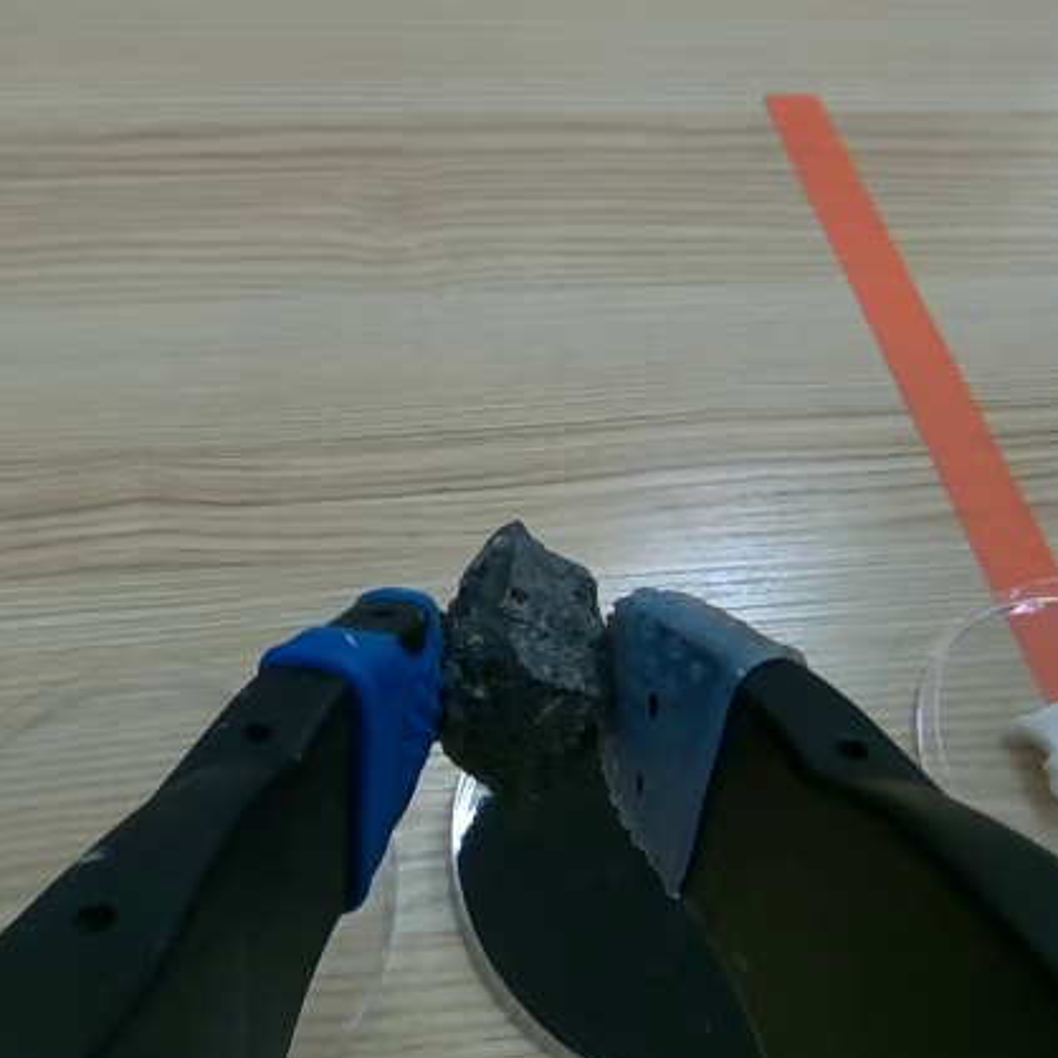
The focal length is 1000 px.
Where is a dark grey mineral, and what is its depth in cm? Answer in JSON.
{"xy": [530, 659], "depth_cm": 13.0}
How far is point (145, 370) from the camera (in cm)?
25.5
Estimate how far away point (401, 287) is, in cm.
27.7
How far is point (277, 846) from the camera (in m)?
0.095
